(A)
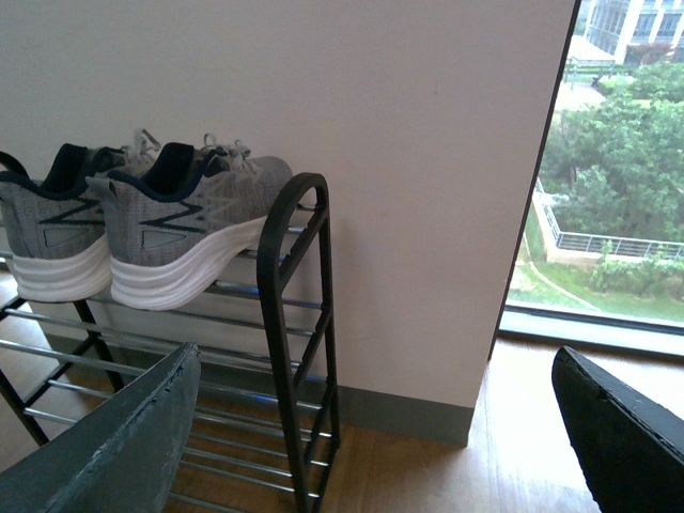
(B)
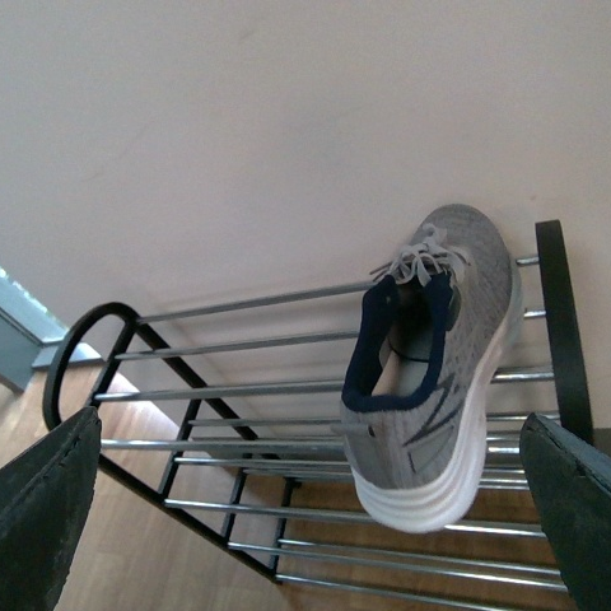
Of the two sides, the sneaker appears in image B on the right.
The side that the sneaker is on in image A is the left.
